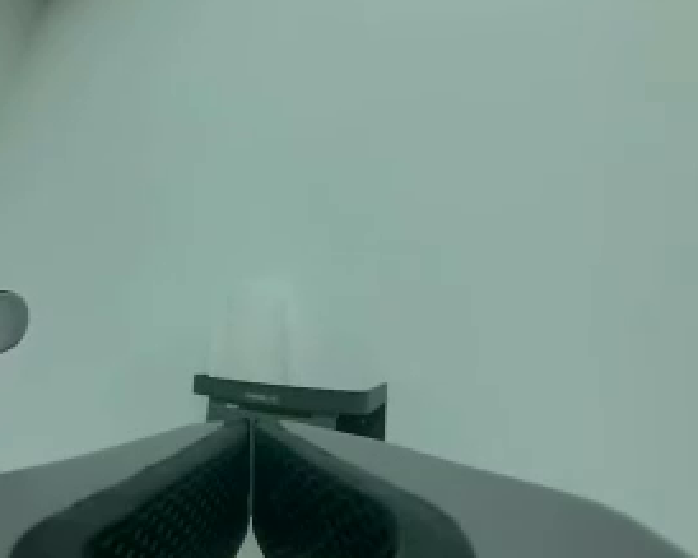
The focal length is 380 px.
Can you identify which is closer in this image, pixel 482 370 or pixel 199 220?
pixel 482 370

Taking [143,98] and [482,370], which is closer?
[482,370]

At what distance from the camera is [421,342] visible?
0.419 m

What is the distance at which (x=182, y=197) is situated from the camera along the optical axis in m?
0.551

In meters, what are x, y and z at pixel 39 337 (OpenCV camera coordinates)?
(-0.569, 0.127, 0.575)

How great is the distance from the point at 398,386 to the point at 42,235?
0.751 m

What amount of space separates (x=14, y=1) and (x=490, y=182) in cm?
166.3

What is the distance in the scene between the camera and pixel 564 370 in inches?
14.84

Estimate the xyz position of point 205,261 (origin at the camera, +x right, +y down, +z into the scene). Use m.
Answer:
(-0.201, -0.023, 0.514)

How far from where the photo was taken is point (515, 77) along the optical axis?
0.454 metres

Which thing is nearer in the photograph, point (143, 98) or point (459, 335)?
point (459, 335)

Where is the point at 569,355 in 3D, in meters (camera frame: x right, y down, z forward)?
(0.222, 0.078, 0.379)

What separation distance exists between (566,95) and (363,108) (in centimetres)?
26.2

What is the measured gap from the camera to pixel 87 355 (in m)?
0.534

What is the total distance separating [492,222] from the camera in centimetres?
42.7

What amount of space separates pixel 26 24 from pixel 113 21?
63.2cm

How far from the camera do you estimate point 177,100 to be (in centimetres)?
60.9

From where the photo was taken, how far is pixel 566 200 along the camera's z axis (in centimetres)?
40.9

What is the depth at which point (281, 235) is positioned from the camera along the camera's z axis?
491 mm

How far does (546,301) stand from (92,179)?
2.517 ft

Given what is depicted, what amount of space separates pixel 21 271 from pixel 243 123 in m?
0.588
